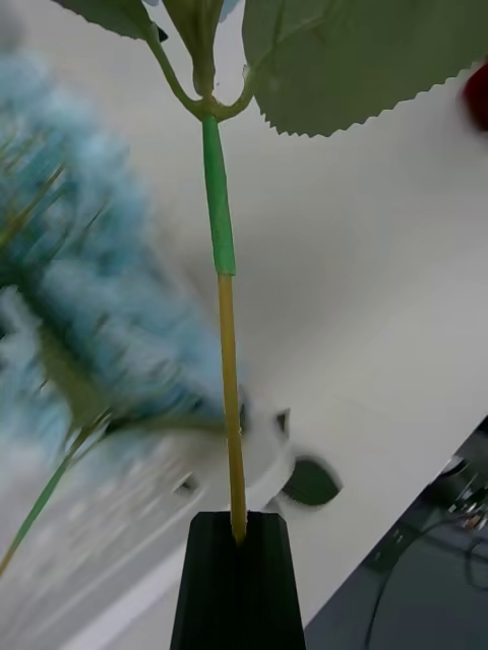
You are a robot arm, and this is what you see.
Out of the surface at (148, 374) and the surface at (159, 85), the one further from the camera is the surface at (159, 85).
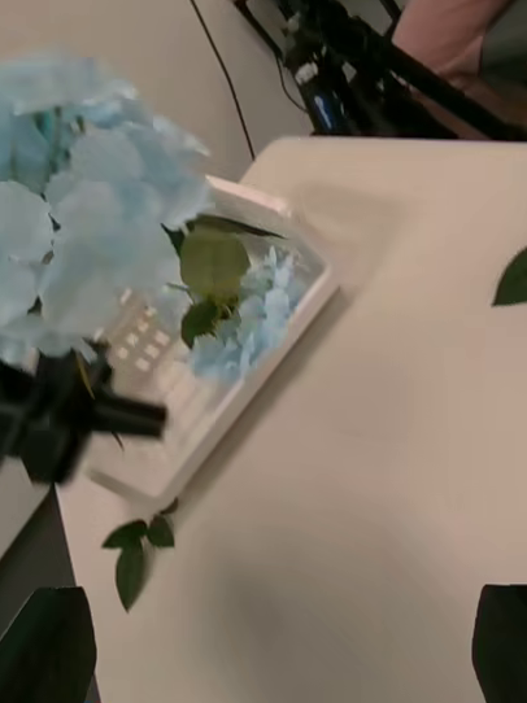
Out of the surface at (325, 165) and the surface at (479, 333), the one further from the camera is the surface at (325, 165).
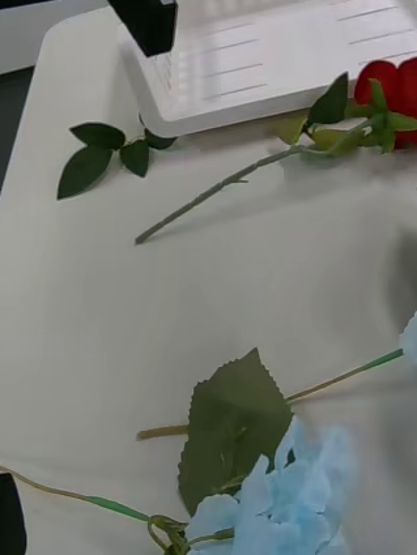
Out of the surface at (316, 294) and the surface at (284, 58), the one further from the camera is the surface at (284, 58).
